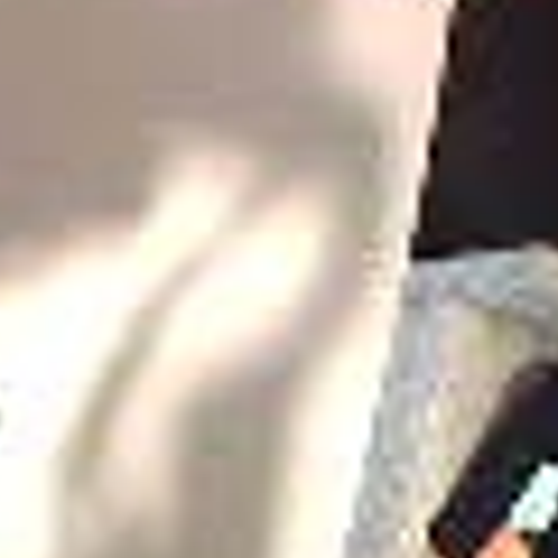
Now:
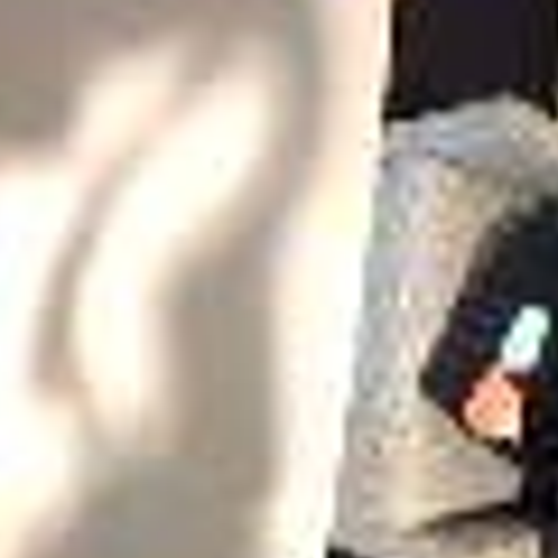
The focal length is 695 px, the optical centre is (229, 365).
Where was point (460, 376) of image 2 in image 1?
[469, 529]
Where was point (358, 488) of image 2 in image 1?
out of view
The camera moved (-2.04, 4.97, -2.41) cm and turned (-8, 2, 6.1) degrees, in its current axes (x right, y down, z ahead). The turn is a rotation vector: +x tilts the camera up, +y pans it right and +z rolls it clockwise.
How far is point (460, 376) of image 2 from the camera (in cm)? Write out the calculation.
Same point in image 1: (469, 529)
Lens distortion: too large to triangulate
Depth ≈ 106.0 cm
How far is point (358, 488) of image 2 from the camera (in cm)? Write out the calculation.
Same point in image 1: out of view, so can't triangulate
Depth ≈ 124.4 cm
